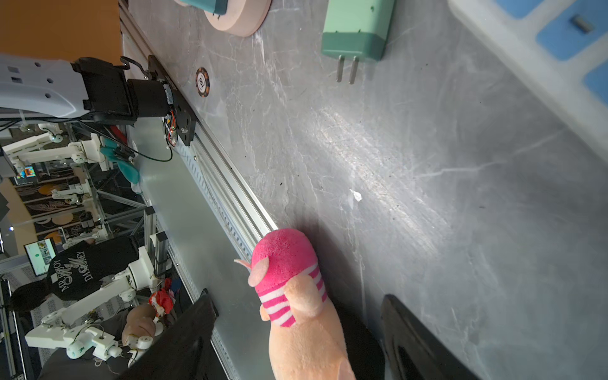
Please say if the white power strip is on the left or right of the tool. Right
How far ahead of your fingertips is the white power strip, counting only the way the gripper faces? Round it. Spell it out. Four centimetres
